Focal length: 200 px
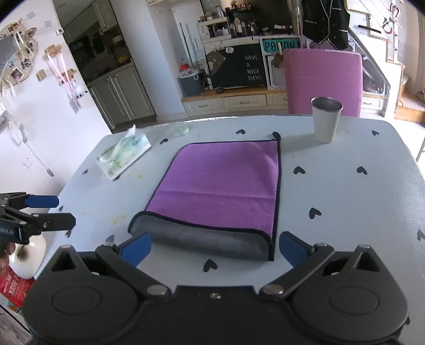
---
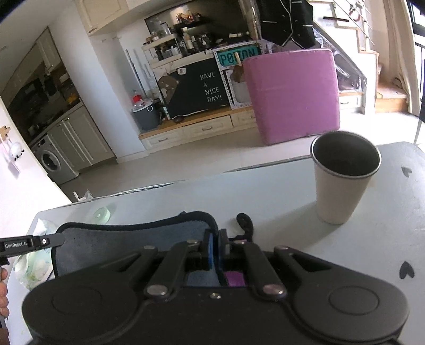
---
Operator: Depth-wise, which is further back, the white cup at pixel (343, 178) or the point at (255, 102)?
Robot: Farther: the point at (255, 102)
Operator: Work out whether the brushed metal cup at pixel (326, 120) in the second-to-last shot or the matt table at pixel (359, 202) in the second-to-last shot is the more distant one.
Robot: The brushed metal cup is more distant.
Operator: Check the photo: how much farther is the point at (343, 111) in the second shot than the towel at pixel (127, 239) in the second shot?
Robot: Approximately 1.48 m.
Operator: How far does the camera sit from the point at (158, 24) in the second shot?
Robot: 1.48 m from the camera.
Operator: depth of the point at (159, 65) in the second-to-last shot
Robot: Maybe 1.91 m.
